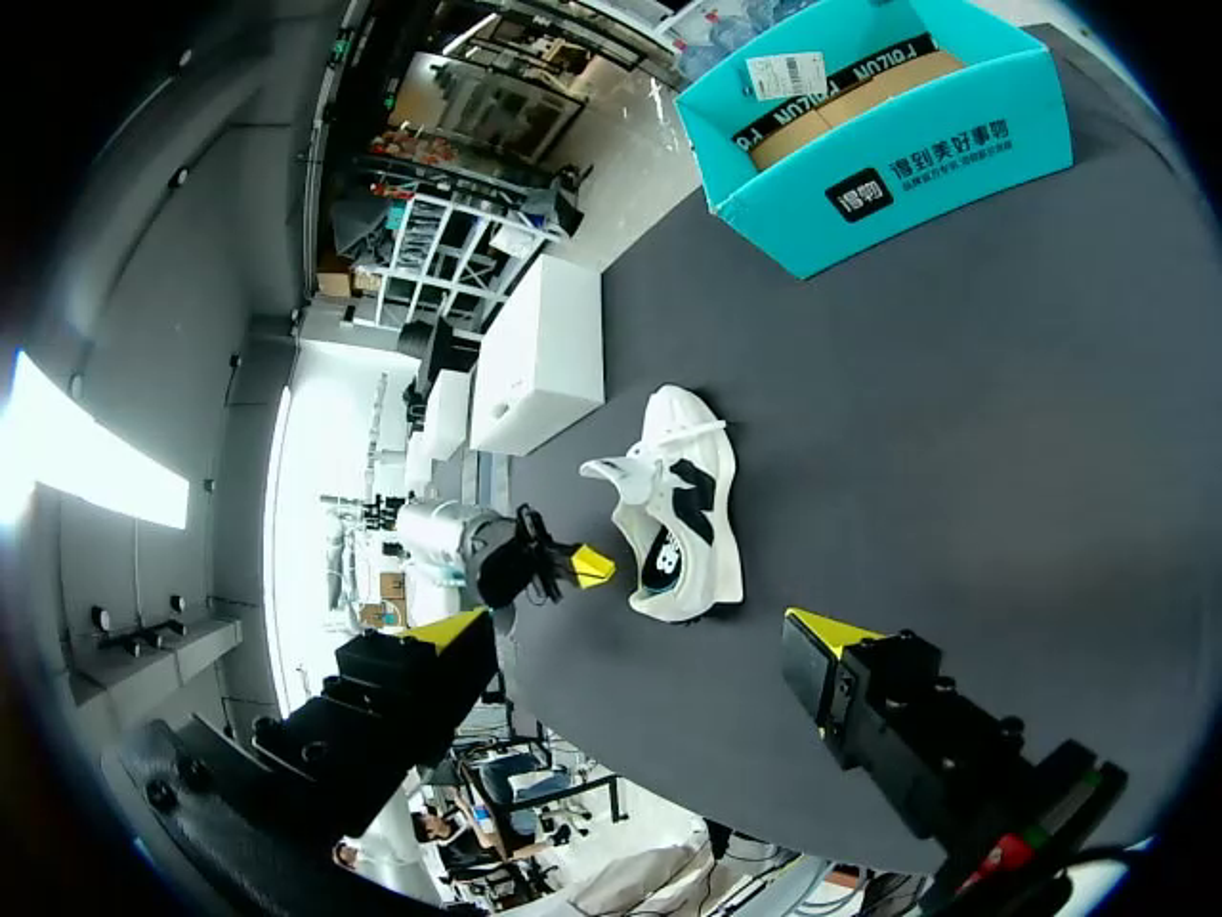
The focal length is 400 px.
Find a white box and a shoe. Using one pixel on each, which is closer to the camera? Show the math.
White box: at (541, 352), depth ~ 63.3 cm
Shoe: at (673, 478), depth ~ 43.5 cm
Depths: 43.5 < 63.3
Closer: shoe
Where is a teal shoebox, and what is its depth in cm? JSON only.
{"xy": [846, 211], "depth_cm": 28.7}
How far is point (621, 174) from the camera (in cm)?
244.2
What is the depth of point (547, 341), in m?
0.645
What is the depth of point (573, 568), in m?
0.414
